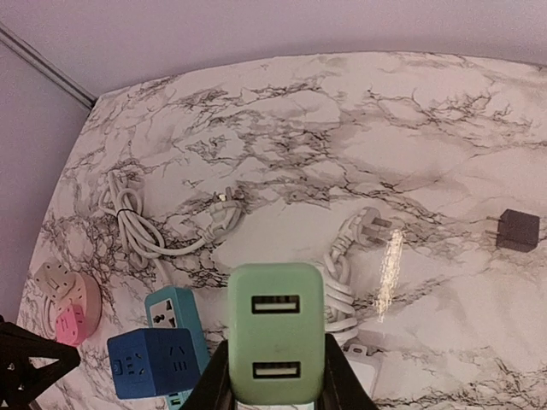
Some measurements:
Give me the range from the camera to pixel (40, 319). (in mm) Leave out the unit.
431
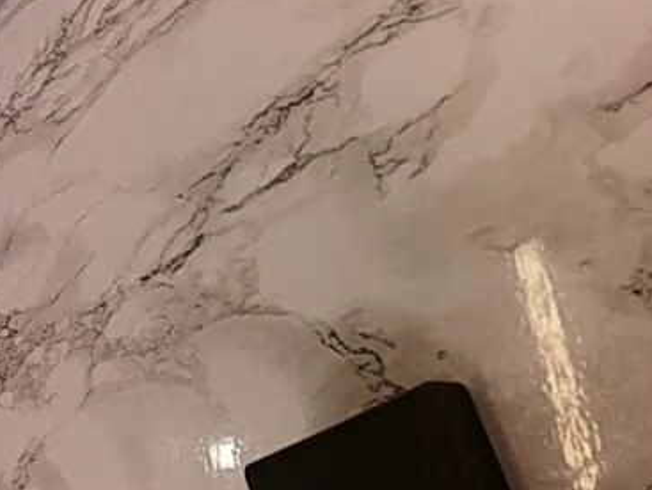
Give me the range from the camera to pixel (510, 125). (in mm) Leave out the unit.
143
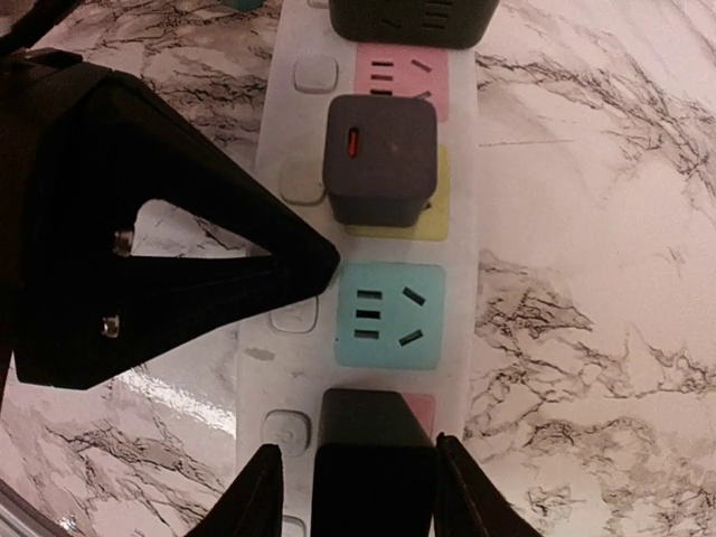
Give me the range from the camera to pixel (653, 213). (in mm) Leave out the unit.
151
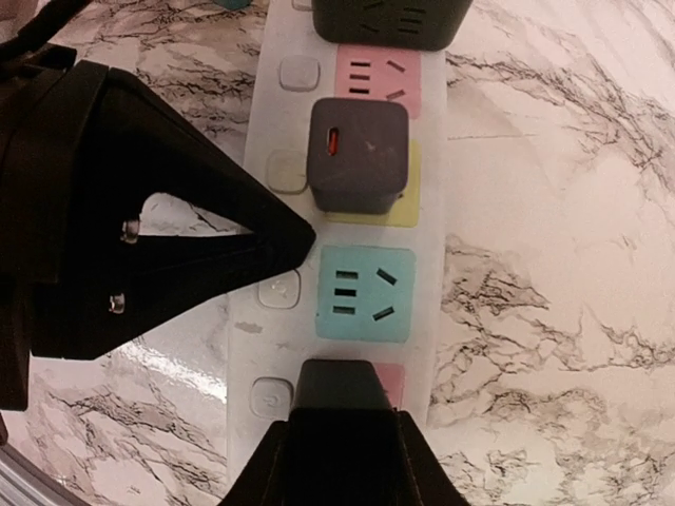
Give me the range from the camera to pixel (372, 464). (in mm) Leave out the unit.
71
